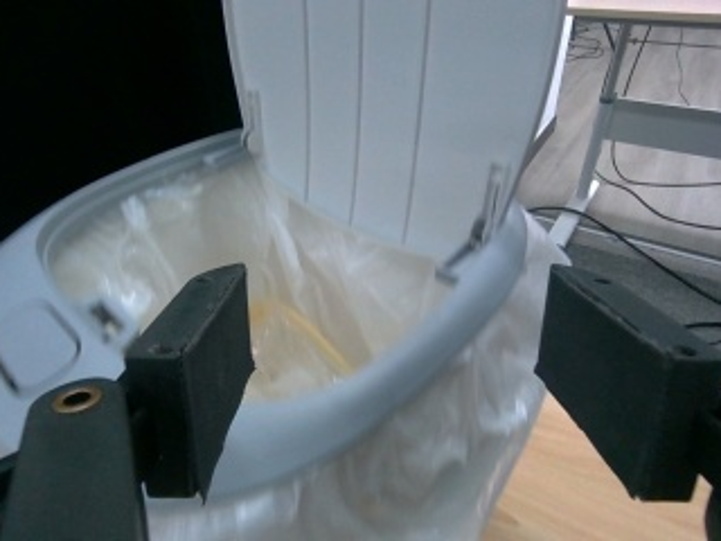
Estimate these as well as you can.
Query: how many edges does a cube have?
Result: 12 edges
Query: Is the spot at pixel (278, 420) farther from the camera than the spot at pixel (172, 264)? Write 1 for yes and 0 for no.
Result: 0
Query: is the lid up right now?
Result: Yes, the lid is standing open.
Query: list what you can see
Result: A grey bin with a raised lid and a plastic liner, something yellow inside it, black gripper jaws, a table with a light frame, and some cables on the floor.
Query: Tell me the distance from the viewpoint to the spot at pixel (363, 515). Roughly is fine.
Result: 147 mm
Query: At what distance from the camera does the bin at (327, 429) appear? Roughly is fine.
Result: 127 mm
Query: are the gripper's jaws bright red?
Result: No, the gripper's jaws are black.
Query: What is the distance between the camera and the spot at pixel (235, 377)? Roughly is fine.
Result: 92 mm
